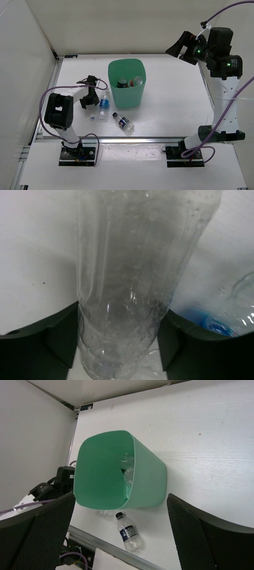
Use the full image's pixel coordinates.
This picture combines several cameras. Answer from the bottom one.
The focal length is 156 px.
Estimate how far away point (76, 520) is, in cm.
81.2
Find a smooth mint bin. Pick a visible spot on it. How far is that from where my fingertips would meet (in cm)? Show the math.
Where the fingertips would meet: at (120, 494), depth ≈ 14.9 cm
Smooth mint bin: at (149, 479), depth ≈ 41.7 cm
Ahead = object depth - fingertip depth = 41.7 - 14.9 = 26.8 cm
Right of the fingertips ≈ 6.5 cm
Down from the fingertips ≈ -1.1 cm
Total distance = √(ahead² + right² + down²) = √(26.8² + 6.5² + (-1.1)²) = 27.6 cm
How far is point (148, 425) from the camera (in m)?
0.66
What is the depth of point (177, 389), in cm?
60.3
